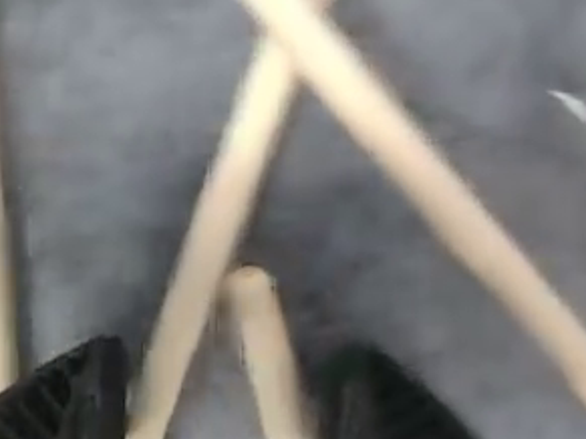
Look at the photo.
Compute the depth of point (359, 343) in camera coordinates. About 0.125 m.
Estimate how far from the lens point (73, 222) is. I'd say 0.116 m.
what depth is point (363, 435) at The camera is 0.109 m from point (363, 435).
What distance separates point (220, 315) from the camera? Its depth is about 0.122 m.
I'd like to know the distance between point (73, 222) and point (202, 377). About 0.028 m apart.
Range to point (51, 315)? I'd say 0.120 m.
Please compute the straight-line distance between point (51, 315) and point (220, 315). It's about 0.023 m.
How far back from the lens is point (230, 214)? Estimated at 0.115 m.
